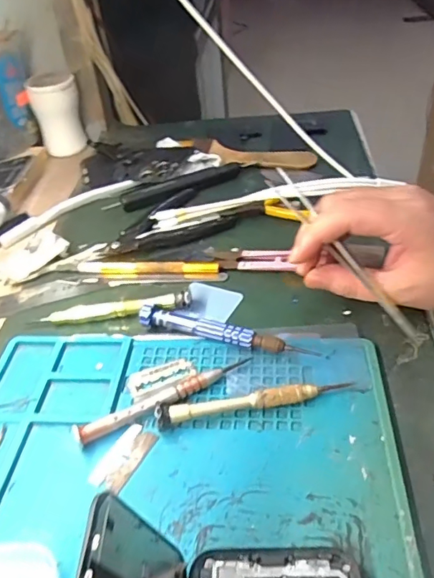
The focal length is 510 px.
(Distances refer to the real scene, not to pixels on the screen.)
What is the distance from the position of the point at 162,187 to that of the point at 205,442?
0.891ft

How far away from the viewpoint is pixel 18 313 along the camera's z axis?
14.99 inches

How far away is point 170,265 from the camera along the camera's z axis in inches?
15.70

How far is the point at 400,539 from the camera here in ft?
0.77

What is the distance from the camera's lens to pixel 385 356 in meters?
0.32

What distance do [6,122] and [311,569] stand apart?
51.4 centimetres

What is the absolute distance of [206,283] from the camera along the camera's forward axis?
387mm

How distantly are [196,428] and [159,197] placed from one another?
0.838 feet

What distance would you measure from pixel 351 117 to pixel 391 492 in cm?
45.0

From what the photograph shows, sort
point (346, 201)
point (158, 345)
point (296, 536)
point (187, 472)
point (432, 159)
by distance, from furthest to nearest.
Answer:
point (432, 159), point (158, 345), point (346, 201), point (187, 472), point (296, 536)

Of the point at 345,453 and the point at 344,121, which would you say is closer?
the point at 345,453

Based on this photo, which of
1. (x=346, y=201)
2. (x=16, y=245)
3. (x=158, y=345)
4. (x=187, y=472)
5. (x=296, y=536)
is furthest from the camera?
(x=16, y=245)

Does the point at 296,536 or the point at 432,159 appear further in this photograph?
the point at 432,159

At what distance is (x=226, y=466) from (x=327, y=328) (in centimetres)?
11.7

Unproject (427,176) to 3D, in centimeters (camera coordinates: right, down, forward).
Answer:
(48.6, -26.1, 118.0)

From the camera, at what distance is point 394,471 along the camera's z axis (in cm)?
26.0

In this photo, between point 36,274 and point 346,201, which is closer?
point 346,201

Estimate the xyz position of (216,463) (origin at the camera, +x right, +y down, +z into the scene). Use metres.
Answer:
(0.000, 0.093, 0.272)

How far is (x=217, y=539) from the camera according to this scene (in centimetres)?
24.2

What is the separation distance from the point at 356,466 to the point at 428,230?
138 mm

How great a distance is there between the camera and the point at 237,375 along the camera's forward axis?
315mm

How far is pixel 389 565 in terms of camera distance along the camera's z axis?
0.23m

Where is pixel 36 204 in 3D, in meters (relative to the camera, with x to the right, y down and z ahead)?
(-0.185, -0.087, 0.513)
